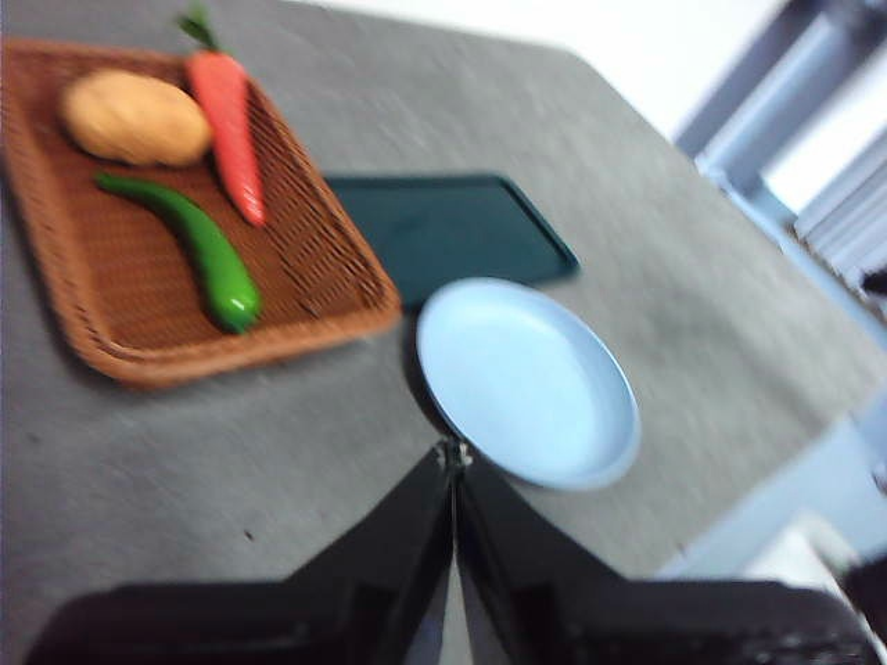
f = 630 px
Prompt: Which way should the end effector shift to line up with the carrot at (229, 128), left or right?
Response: For the carrot at (229, 128), it's left.

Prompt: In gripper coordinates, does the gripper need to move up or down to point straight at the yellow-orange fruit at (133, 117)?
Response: It's up in the gripper's frame.

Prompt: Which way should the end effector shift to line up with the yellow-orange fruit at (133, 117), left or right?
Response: For the yellow-orange fruit at (133, 117), it's left.

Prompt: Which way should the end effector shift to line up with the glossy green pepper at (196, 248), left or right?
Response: For the glossy green pepper at (196, 248), it's left.

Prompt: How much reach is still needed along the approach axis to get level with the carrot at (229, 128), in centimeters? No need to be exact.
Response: Close to 38 cm.

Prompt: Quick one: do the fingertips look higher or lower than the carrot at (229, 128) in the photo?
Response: The fingertips are lower in the photo.

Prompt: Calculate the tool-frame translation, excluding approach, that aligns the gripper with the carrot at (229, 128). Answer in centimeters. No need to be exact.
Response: You'd move 17 cm to the left and 5 cm up.

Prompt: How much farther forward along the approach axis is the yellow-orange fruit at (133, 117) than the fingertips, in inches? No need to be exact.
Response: 13 in or so.

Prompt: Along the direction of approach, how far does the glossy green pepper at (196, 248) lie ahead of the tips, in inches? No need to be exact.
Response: The glossy green pepper at (196, 248): 11 in.

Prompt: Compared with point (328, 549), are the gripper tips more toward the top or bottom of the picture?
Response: The gripper tips are closer to the top edge than point (328, 549).

